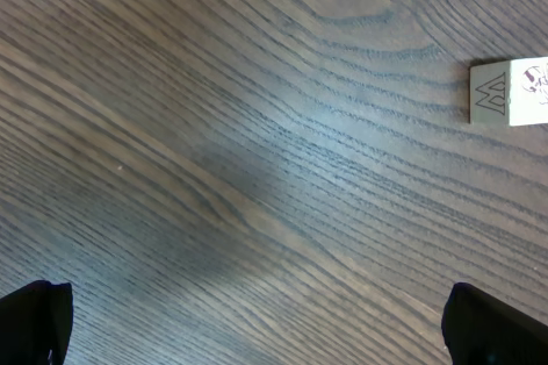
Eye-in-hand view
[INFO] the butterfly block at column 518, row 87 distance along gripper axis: 10.4cm
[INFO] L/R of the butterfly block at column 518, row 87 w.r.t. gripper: right
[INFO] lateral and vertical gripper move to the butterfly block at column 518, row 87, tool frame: right by 13.0cm, up by 3.0cm
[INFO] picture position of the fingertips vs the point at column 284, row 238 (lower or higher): lower
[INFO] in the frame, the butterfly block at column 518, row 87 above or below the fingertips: above
